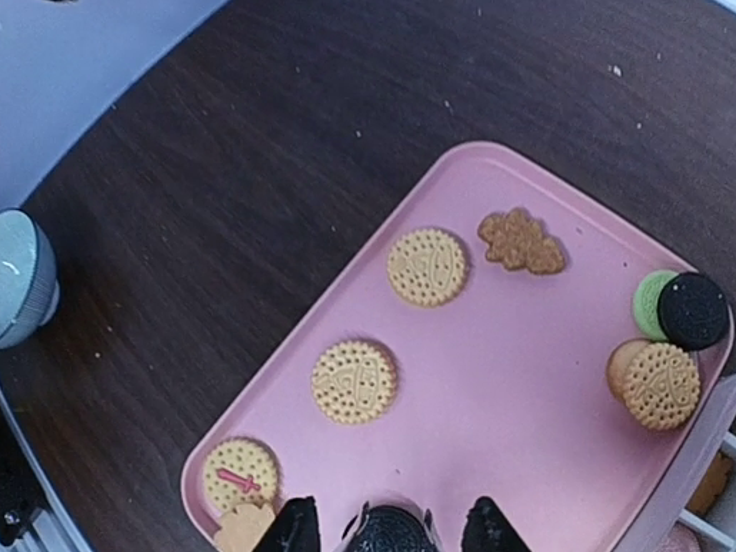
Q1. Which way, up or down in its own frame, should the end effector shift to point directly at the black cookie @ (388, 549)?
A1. Down.

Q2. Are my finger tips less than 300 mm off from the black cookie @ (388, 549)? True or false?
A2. True.

